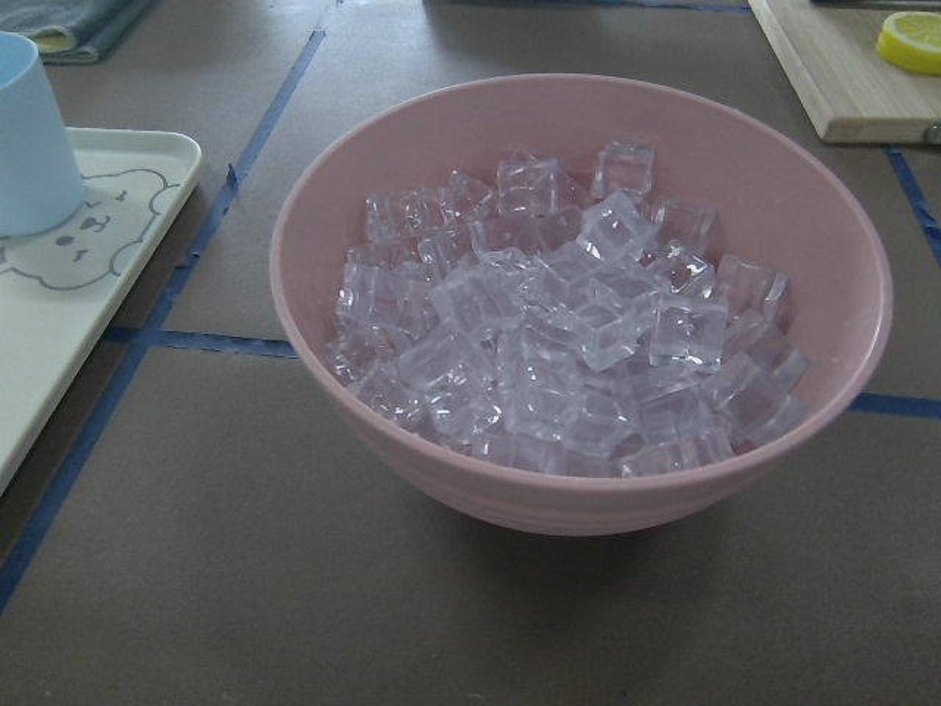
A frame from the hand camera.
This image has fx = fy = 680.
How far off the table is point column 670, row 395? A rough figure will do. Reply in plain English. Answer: Its height is 55 millimeters.
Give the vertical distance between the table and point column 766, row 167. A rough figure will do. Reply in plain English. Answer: Its height is 84 millimeters.
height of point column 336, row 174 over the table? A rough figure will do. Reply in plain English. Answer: Its height is 86 millimeters.
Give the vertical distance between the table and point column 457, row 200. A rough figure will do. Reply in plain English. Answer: It's 59 millimeters up.
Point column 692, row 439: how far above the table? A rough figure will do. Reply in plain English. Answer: It's 60 millimeters up.
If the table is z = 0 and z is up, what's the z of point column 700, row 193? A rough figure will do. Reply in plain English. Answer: Its height is 61 millimeters.
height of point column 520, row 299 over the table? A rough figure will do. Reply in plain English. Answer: It's 59 millimeters up.
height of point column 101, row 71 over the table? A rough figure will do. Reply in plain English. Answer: Its height is 0 millimeters.
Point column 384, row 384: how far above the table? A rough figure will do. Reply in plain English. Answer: Its height is 71 millimeters.
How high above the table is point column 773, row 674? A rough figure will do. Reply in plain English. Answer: It's 0 millimeters up.
